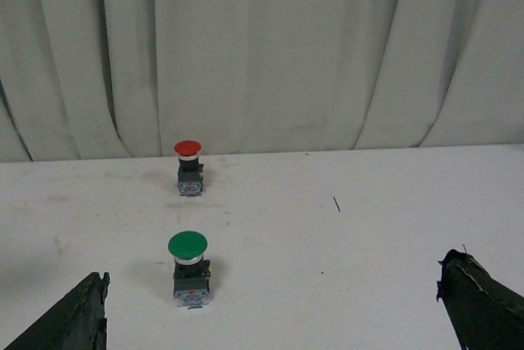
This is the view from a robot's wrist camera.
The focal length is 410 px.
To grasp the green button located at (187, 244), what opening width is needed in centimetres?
3.7cm
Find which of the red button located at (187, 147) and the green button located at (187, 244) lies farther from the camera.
The red button
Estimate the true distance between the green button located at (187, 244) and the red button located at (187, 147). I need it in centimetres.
21.3cm
